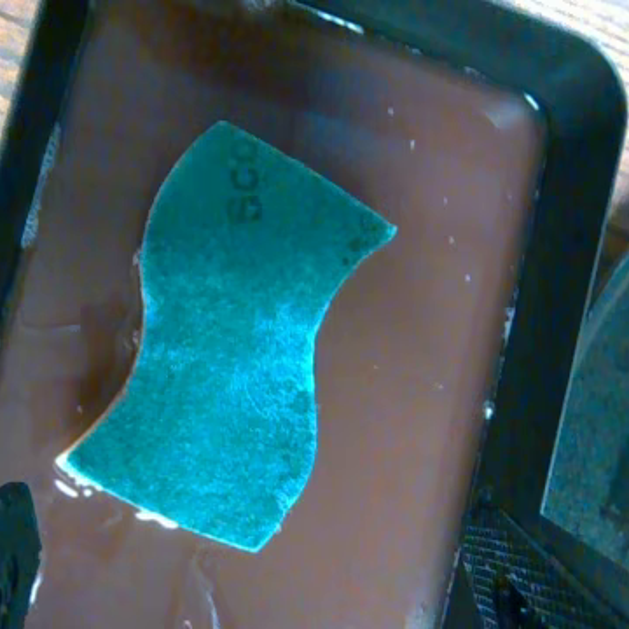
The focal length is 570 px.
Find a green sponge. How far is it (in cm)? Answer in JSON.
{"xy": [196, 448], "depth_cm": 16.9}
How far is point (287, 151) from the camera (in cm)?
19.9
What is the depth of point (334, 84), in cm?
20.2
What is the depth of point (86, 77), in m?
0.182
